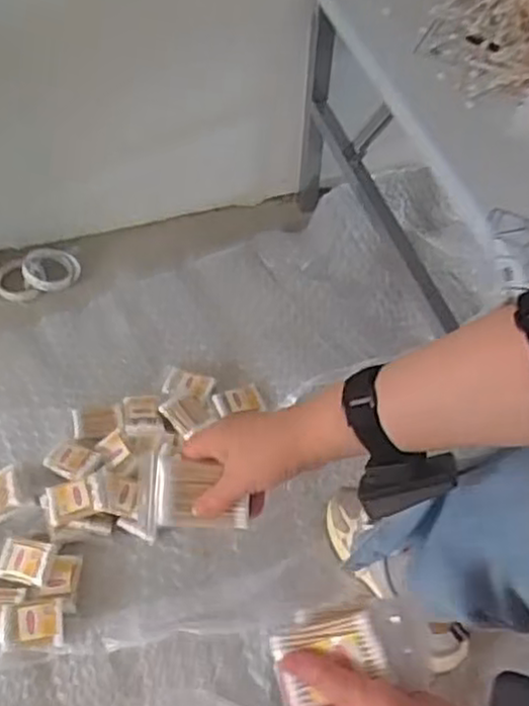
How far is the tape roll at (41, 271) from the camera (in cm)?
128.8
